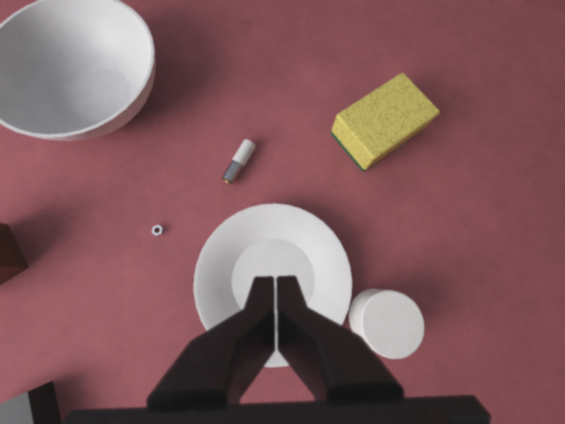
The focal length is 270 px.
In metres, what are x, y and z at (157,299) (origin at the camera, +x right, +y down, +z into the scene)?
(-0.123, 0.086, 0.267)

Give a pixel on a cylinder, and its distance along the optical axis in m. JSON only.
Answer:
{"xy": [387, 321], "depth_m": 0.226}

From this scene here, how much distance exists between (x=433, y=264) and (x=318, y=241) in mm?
124

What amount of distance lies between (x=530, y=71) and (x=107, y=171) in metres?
0.52

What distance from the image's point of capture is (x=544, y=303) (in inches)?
10.73

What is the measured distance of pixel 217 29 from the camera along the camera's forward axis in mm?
348

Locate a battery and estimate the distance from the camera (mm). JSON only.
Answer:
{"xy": [238, 162], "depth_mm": 289}

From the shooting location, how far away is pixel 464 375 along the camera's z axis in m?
0.26

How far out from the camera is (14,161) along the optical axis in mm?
299

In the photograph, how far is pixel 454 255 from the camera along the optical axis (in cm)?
28.3

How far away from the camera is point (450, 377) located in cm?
25.5

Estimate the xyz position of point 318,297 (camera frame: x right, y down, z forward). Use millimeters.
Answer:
(35, 83, 263)

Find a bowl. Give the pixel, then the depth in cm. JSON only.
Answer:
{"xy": [73, 68], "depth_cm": 32.2}

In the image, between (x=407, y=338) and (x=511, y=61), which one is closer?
(x=407, y=338)

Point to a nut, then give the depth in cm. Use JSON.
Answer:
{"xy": [154, 230], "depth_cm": 28.1}

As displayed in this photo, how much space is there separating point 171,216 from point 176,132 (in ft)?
0.33

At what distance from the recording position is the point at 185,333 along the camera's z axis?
0.853 ft

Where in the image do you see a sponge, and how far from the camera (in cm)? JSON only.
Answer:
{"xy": [382, 121], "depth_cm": 27.8}

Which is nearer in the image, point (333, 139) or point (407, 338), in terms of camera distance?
point (407, 338)

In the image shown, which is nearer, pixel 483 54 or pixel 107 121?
pixel 107 121

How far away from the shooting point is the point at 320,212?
0.956 feet

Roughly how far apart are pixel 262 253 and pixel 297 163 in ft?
0.35

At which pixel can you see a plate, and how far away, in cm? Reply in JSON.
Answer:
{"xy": [274, 254], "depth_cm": 27.5}
